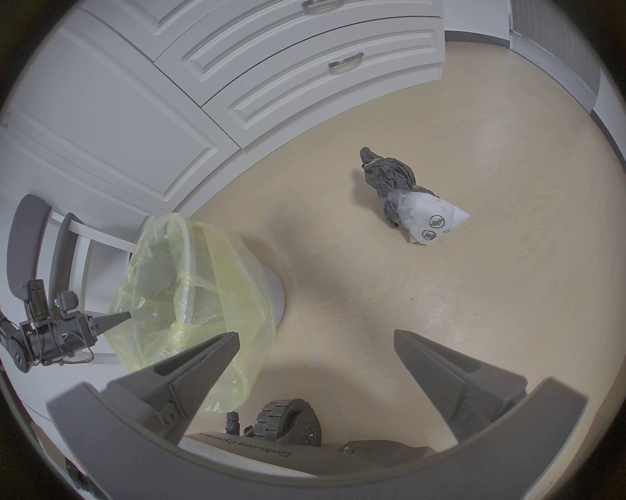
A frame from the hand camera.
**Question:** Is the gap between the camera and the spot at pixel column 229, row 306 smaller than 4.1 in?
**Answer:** no

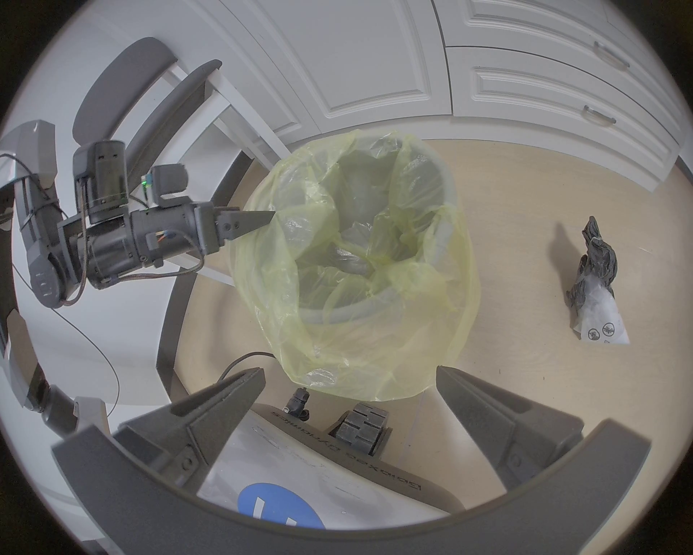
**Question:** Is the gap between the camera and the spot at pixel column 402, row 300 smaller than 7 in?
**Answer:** yes

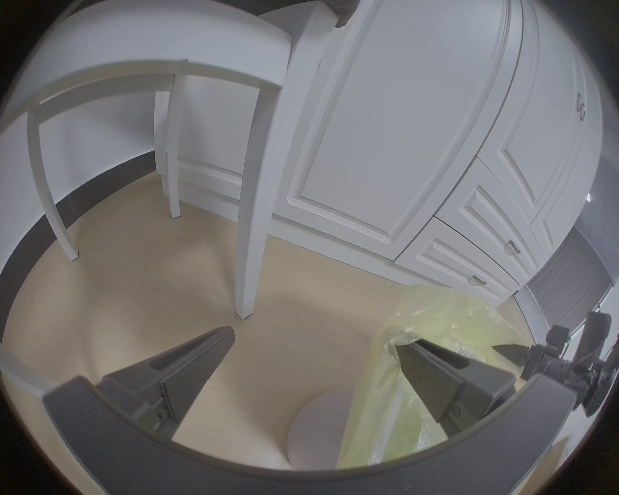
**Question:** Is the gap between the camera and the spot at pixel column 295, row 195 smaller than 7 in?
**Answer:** no

